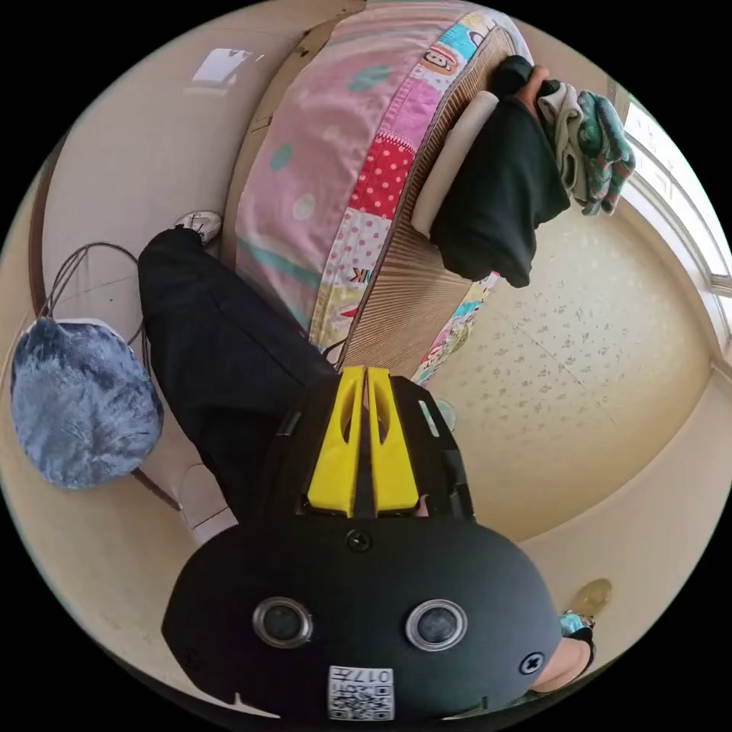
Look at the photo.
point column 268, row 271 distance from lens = 440 millimeters
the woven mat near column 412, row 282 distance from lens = 536 millimeters
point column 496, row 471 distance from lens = 1688 millimeters
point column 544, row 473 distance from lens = 1405 millimeters
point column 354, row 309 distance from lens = 434 millimeters
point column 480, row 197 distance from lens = 250 millimeters
